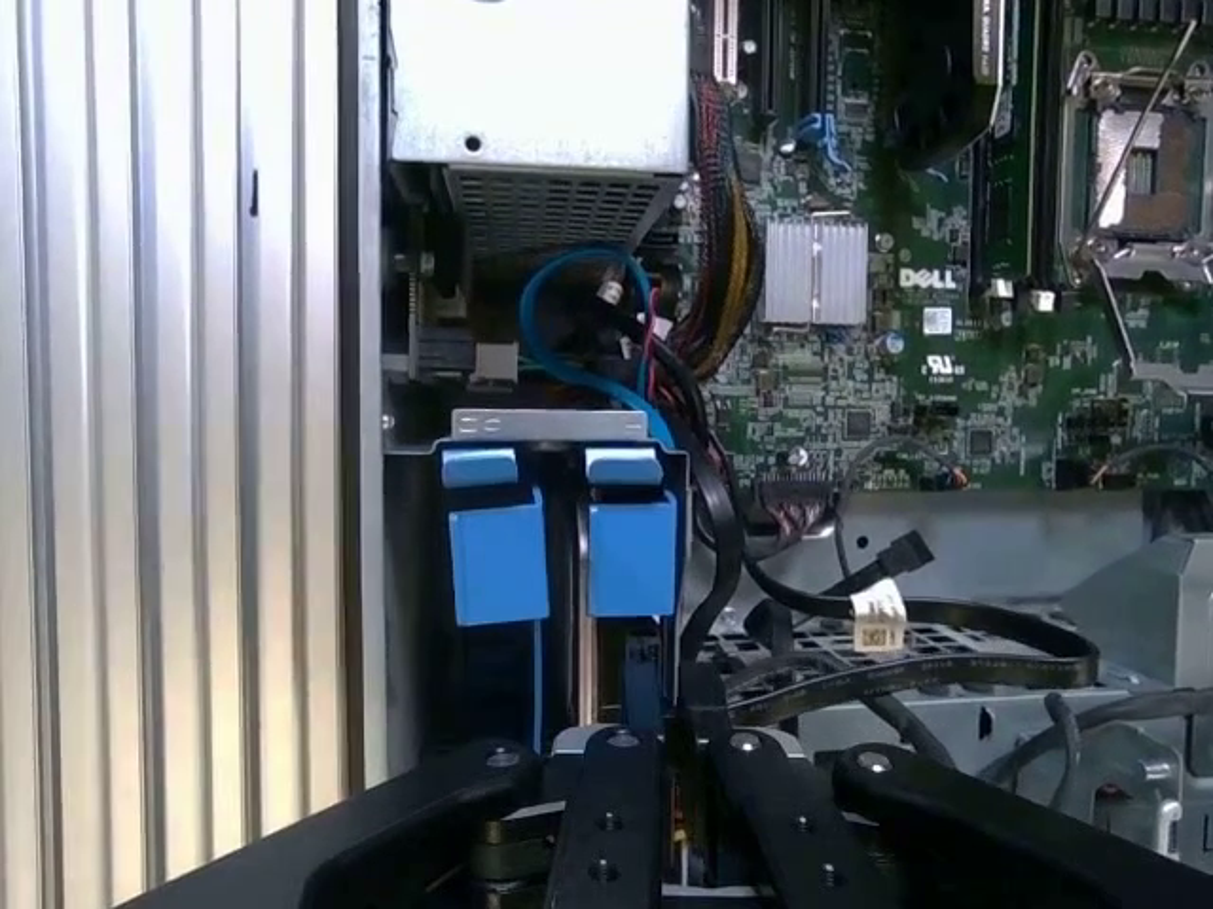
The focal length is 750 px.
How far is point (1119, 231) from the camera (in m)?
0.327
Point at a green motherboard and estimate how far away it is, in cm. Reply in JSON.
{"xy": [1020, 389], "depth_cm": 32.8}
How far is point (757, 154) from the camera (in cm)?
30.6
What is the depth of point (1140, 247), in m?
0.323
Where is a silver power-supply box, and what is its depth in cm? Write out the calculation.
Location: (550, 105)
Endpoints: (395, 128), (688, 128)
Span in pixels = 688 - 395 = 293 px
Actual span ≈ 6.1 cm
Depth = focal length * actual span / span in pixels = 750 * 6.1 / 293 = 15.6 cm
